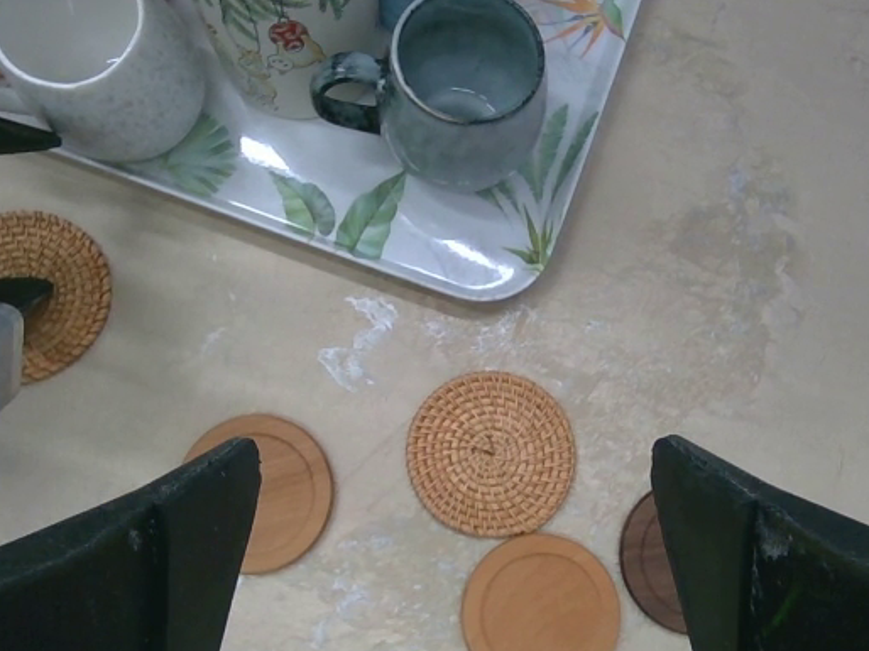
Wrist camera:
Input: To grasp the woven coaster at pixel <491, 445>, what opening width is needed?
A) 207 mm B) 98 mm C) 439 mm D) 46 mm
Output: B)
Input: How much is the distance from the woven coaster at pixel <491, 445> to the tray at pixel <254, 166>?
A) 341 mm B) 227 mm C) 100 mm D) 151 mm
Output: B)
